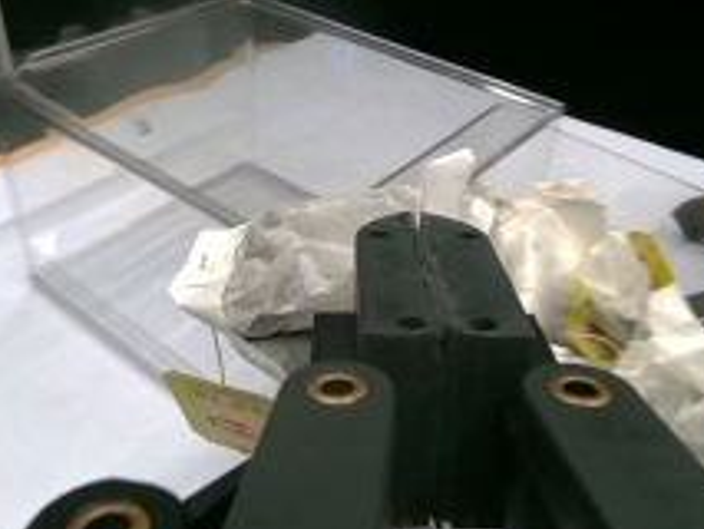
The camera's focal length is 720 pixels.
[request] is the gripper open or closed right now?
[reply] it looks closed, with the two dark fingers pressed together.
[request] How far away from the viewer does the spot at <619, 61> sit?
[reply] About 84.2 centimetres from the camera.
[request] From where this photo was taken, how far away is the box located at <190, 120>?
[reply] About 39.0 centimetres.
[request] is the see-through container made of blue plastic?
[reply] no, it's clear and colorless.
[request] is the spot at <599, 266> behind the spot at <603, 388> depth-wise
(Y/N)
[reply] Y.
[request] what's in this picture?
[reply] a dark gripper reaches over some crinkled white packets, one with a yellowish paper tag on a string, beside a clear container on a white surface.
